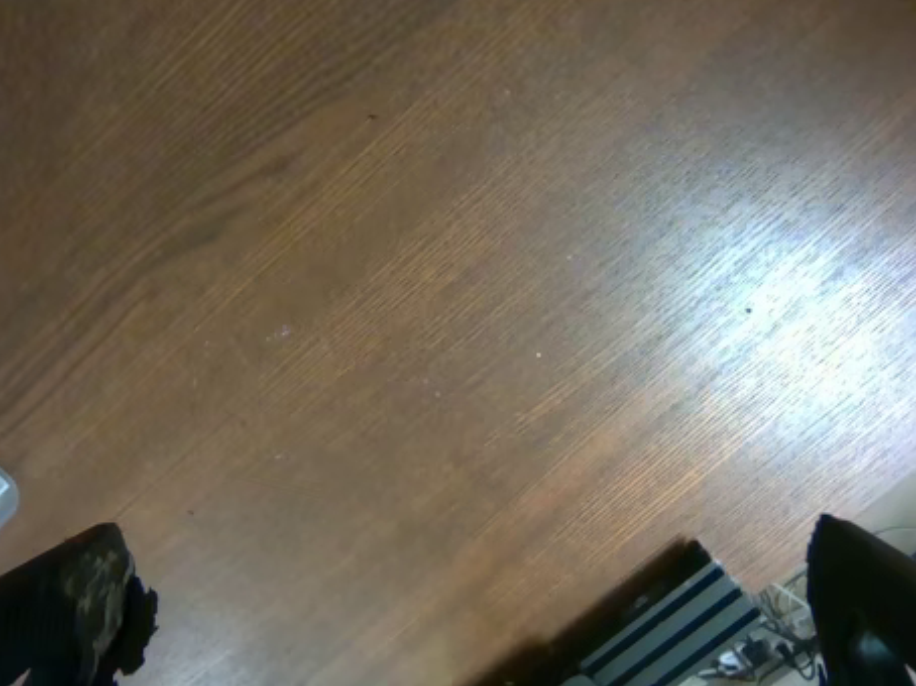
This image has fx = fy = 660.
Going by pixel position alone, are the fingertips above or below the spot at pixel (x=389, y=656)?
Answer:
above
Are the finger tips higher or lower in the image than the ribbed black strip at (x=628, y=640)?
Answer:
higher
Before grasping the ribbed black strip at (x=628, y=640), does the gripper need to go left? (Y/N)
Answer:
N
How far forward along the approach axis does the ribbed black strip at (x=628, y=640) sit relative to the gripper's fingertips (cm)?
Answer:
about 20.8 centimeters
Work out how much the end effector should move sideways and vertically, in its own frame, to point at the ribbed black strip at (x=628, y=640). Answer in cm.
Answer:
right 10.9 centimeters; down 26.8 centimeters
